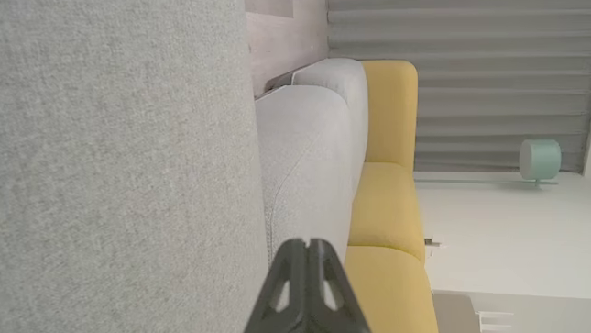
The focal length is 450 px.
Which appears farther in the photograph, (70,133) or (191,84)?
(191,84)

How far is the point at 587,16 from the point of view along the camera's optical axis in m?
3.284

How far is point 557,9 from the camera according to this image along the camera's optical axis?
331.0 cm

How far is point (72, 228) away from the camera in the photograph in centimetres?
15.4

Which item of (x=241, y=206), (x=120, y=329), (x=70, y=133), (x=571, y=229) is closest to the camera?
(x=70, y=133)

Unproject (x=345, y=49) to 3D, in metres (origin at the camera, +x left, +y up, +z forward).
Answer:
(-0.396, 0.911, 3.635)

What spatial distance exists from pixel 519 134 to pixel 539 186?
47.8 cm

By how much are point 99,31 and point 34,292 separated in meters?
0.096

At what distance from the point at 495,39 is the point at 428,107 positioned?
2.221ft

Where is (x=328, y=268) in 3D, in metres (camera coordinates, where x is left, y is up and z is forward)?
(-0.007, -0.021, 0.093)

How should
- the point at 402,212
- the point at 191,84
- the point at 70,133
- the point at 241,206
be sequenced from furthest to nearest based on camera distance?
1. the point at 402,212
2. the point at 241,206
3. the point at 191,84
4. the point at 70,133

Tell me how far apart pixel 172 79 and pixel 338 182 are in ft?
3.038

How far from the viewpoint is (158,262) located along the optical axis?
0.204 metres

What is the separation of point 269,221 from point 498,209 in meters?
2.670

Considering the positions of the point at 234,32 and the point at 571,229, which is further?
the point at 571,229

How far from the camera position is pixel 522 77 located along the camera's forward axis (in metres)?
3.463

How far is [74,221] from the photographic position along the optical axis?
0.155 metres

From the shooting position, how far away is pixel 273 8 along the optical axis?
1.920 metres

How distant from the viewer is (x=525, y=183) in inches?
134.45

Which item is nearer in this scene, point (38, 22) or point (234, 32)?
point (38, 22)

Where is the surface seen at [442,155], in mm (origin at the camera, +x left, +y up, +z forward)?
(-1213, 87, 3729)

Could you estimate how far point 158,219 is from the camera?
20.6 cm

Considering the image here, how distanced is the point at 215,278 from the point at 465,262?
2213 mm
